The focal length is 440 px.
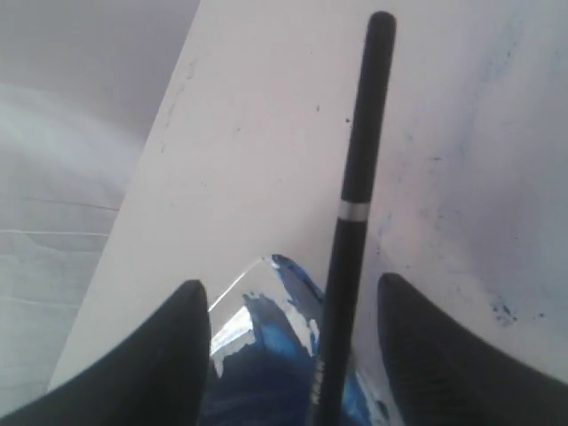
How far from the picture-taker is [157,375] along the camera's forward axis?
79 millimetres

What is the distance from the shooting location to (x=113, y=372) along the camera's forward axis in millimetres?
79

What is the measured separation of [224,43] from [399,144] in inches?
7.41

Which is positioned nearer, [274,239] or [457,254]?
[457,254]

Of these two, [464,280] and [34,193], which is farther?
[34,193]

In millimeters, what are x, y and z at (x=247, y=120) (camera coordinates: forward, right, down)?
(272, -22, -46)

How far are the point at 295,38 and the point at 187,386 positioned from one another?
0.657ft

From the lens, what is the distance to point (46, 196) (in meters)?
0.521

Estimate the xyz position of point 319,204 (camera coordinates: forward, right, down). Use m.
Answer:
(0.207, 0.017, 0.005)

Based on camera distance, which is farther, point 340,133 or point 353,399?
point 340,133

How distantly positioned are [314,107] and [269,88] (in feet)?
0.158

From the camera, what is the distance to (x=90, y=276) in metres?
0.651

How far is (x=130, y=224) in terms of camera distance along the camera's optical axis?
16.91 inches

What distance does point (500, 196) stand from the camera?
5.42 inches

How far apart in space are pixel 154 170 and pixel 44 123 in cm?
14.2

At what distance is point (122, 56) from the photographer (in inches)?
16.53

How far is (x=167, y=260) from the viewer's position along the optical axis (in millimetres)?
344
